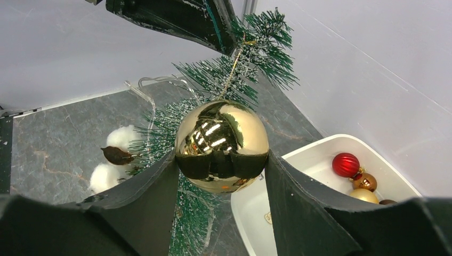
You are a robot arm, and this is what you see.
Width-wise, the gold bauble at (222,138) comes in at 5.4 centimetres.
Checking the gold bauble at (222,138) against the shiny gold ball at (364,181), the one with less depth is the gold bauble.
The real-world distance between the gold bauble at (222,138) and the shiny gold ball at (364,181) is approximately 50.0 centimetres.
